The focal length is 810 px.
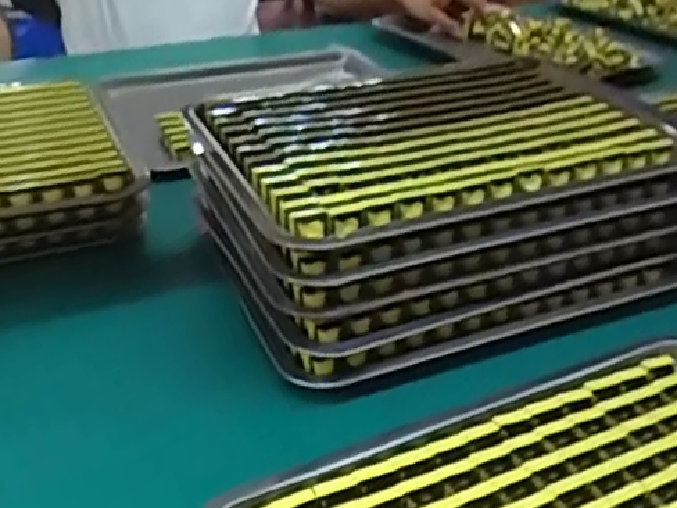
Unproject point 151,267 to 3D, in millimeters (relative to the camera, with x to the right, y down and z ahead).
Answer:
(-178, 13, 782)

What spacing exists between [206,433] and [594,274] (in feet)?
1.13

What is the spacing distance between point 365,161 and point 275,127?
100mm

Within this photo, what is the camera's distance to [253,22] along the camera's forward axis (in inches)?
57.63

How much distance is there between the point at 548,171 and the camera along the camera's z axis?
23.35 inches

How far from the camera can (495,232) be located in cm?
59.8

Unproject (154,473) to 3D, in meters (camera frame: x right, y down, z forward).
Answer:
(-0.146, 0.174, 0.647)

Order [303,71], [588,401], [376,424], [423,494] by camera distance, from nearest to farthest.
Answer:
[423,494]
[588,401]
[376,424]
[303,71]

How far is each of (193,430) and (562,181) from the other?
358 millimetres

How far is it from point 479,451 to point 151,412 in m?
0.30

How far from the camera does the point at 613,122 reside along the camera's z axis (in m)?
0.66

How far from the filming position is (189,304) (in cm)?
74.4

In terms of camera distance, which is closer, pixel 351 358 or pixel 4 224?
pixel 351 358

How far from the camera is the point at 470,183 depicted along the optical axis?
0.57 meters

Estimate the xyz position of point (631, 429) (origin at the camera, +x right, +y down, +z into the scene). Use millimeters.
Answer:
(183, 109, 494)

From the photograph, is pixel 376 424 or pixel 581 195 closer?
pixel 581 195

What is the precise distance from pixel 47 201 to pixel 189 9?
767 mm

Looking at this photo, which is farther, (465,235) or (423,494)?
(465,235)

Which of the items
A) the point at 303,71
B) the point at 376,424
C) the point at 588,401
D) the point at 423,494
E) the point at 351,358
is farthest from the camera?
the point at 303,71

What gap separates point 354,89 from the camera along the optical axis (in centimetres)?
75.2

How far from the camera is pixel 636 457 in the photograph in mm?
473

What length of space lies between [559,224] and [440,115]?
0.503 ft

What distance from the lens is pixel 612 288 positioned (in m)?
0.67
